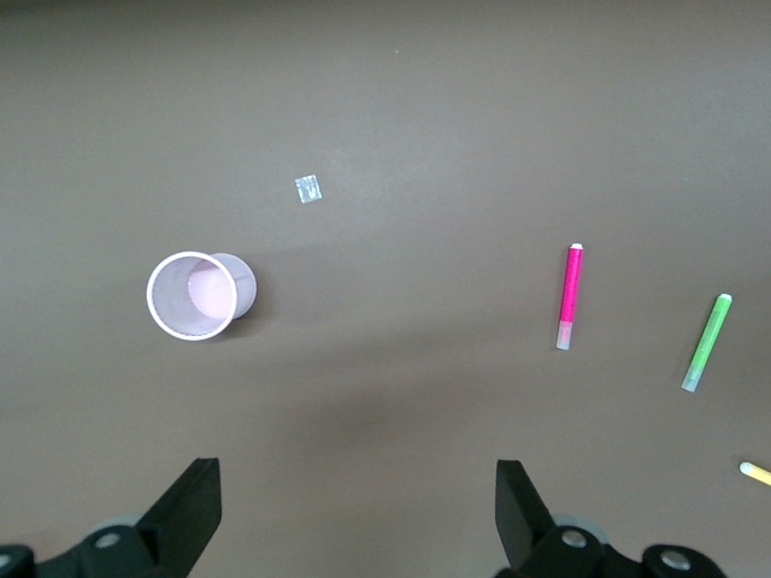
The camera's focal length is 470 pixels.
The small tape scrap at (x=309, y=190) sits 43.7 cm from the gripper's fingertips.
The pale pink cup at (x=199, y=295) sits 44.6 cm from the gripper's fingertips.
